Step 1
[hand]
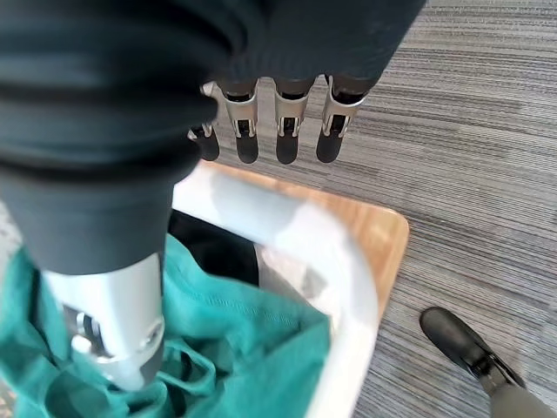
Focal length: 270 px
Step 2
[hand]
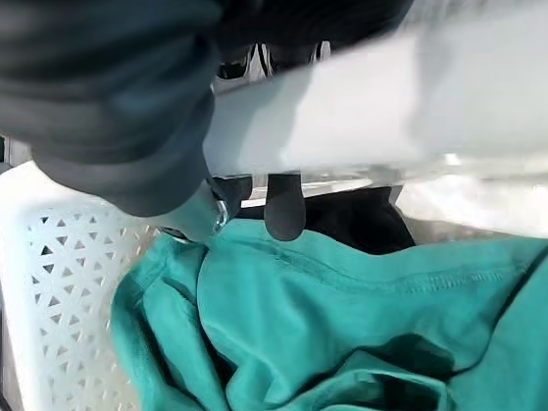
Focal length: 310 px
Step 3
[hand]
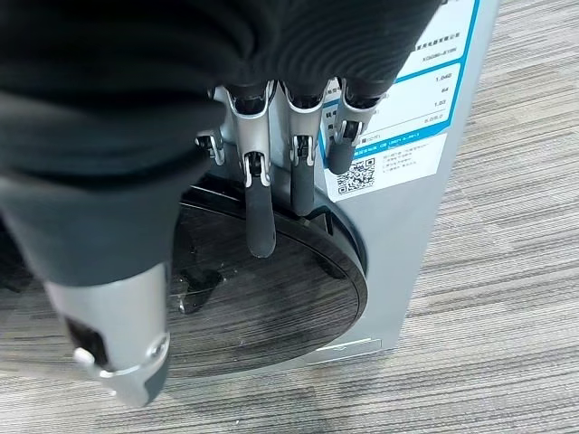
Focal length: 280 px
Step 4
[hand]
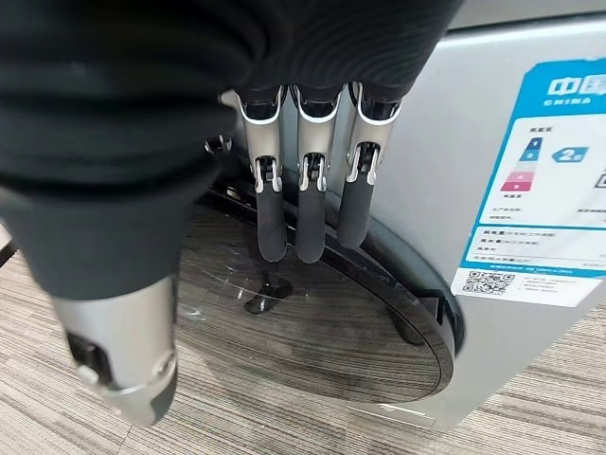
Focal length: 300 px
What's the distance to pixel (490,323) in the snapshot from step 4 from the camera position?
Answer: About 227 millimeters.
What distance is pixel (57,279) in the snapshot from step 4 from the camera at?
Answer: Pixel (57,279) in the snapshot from step 4 sits about 62 millimeters away.
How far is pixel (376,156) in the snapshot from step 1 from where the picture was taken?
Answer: 604 millimeters or so.
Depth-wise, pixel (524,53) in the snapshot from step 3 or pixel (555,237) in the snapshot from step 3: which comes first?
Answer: Looks like pixel (555,237) in the snapshot from step 3.
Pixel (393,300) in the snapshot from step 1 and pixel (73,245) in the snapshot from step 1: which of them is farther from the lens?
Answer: That would be pixel (393,300) in the snapshot from step 1.
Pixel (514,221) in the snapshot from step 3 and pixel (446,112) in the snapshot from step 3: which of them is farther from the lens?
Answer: Pixel (514,221) in the snapshot from step 3 lies farther out.
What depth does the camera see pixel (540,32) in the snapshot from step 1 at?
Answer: Depth: 511 millimeters.
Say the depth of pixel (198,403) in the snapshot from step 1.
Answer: It's 143 millimeters away.
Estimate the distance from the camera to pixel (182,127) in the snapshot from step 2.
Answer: It's 60 millimeters away.
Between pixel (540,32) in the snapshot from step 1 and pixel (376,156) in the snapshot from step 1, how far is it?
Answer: About 374 millimeters apart.
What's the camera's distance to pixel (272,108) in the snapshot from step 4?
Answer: I'd say 104 millimeters.
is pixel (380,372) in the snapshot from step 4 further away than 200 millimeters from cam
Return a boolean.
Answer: True
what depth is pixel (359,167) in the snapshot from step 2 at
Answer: Roughly 77 millimeters.
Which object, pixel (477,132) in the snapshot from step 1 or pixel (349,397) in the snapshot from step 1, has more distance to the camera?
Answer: Probably pixel (477,132) in the snapshot from step 1.
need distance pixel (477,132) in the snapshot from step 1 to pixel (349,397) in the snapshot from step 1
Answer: It comes to 602 millimeters.
